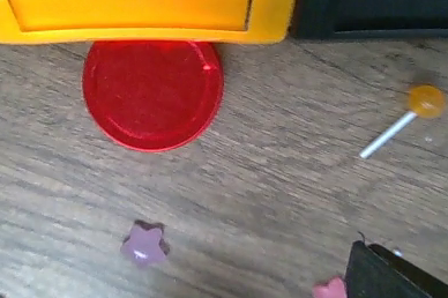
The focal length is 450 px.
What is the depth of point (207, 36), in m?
0.176
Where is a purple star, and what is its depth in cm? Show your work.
Pixel: (142, 246)
Opposite edges: (124, 242), (164, 250)
Size in the image = √((164 - 124)² + (250 - 242)²) = 41 px
Real size ≈ 1.9 cm
Distance = focal length × real size / size in the image = 450 × 1.9 / 41 = 20.9 cm
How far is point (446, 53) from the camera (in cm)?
19.9
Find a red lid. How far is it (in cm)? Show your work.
Pixel: (152, 91)
Opposite edges: (84, 96), (221, 96)
Size in the image = 221 - 84 = 137 px
Real size ≈ 6.1 cm
Distance = focal length × real size / size in the image = 450 × 6.1 / 137 = 20.0 cm
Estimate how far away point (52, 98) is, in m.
0.218
